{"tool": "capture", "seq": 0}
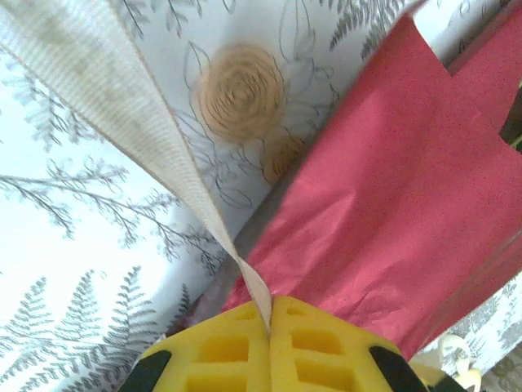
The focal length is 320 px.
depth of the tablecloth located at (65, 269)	13.6 centimeters
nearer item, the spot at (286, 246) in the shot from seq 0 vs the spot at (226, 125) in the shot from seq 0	the spot at (226, 125) in the shot from seq 0
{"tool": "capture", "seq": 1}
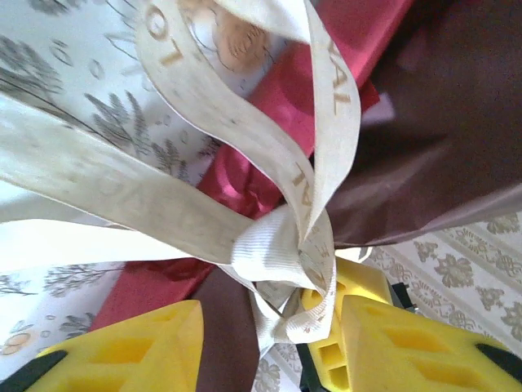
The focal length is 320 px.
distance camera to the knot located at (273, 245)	10.6 centimeters
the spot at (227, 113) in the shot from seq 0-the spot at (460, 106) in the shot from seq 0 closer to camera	the spot at (227, 113) in the shot from seq 0
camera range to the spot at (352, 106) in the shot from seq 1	9.6 centimeters
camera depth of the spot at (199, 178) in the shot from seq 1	16.8 centimeters
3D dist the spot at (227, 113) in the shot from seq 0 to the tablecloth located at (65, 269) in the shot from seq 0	9.7 centimeters
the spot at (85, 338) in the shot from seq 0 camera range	15.8 centimeters
